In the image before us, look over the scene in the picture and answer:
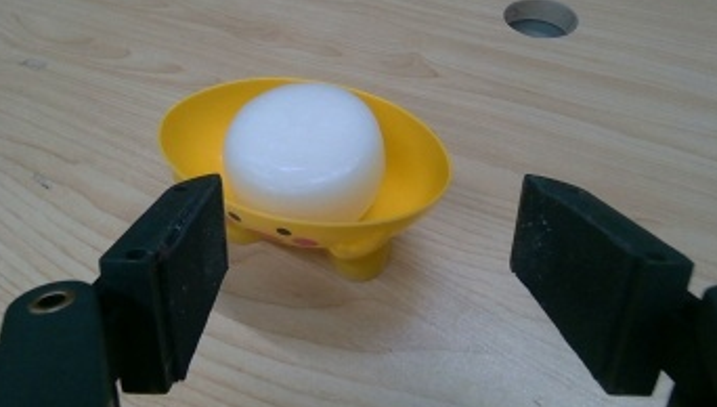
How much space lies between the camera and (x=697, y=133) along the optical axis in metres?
0.259

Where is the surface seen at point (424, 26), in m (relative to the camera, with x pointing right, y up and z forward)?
(0.047, 0.128, 0.327)

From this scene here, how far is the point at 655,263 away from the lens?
71 millimetres

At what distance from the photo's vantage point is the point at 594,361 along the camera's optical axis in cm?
8.1

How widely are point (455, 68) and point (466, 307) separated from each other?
0.165 meters

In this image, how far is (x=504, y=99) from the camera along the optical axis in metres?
0.279

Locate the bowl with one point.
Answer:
[407, 183]

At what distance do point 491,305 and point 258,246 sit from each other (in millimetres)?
111

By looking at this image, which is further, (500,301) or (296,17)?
(296,17)

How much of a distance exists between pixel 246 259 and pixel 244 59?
16.0 cm

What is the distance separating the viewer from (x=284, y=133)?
176 mm

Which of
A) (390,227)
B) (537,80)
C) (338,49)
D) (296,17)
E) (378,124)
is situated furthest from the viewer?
(296,17)

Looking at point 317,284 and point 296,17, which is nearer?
point 317,284

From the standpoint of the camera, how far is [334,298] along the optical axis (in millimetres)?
206

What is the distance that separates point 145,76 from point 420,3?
209 millimetres

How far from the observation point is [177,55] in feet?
1.041

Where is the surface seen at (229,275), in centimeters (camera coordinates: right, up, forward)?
(-6.1, -3.4, 21.4)

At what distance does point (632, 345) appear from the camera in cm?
7.5
